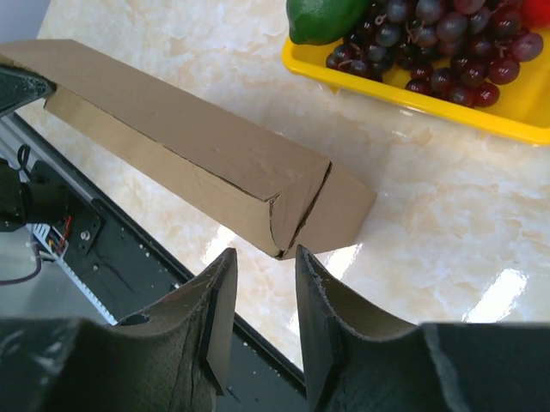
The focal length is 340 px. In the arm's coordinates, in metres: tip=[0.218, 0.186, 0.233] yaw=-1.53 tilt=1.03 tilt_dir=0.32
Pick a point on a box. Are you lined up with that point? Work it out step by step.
Box: at (268, 188)
Where the gripper would land if lowered vertically: (356, 248)
Gap right in the picture ≈ -0.008 m
Gap up in the picture ≈ 0.032 m
Picture right, in the arm's axes = (cos(yaw), sin(yaw)) = (cos(-1.53), sin(-1.53)) = (0.041, -0.999)
Picture up, in the arm's axes = (-sin(yaw), cos(yaw)) = (0.999, 0.041)
Move = gap right * picture right + gap up * picture up = -0.008 * (0.041, -0.999) + 0.032 * (0.999, 0.041) = (0.032, 0.009) m
Target = tip + move = (0.218, 0.186) + (0.032, 0.009) = (0.250, 0.195) m
Distance to move = sqrt(0.032^2 + 0.009^2) = 0.033 m
Lined up (within 0.02 m)? 0.033 >= 0.02, so no
